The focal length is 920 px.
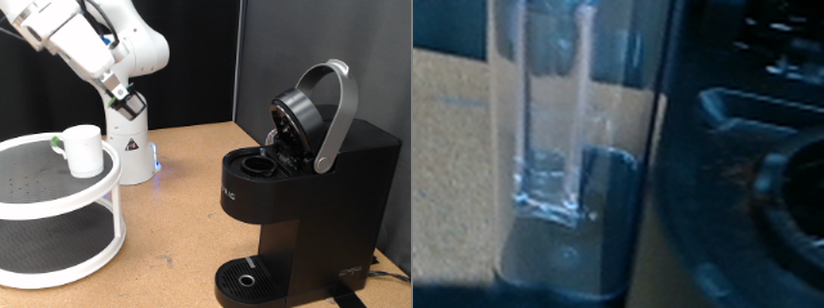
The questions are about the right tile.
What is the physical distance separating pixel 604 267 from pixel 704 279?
27.9 cm

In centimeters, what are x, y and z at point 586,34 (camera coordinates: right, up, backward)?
(-1.1, 4.1, -32.8)

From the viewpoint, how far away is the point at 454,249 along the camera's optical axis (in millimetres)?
566

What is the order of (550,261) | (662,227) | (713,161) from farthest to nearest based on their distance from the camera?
(550,261)
(713,161)
(662,227)

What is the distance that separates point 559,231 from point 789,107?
236 millimetres

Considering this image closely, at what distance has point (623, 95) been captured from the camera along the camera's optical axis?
41.1cm

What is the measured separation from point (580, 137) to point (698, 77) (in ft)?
0.297

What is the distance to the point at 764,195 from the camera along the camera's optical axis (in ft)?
0.844

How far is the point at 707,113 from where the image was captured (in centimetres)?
27.8

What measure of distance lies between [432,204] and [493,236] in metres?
0.045

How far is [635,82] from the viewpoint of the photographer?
408 mm

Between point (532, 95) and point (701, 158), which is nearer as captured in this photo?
point (701, 158)

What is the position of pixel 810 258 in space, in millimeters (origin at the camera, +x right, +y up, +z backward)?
(51, -28, -241)

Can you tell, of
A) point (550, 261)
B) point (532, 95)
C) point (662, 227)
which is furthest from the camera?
point (550, 261)

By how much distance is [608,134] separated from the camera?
431 millimetres

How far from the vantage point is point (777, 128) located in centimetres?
28.3

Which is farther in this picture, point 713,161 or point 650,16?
point 650,16

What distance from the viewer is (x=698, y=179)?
0.853 ft

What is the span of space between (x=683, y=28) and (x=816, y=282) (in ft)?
0.319

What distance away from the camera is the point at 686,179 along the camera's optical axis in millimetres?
257

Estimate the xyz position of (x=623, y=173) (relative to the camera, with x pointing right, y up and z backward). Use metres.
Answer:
(0.002, -0.010, -0.458)

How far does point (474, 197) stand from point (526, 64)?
0.267 metres
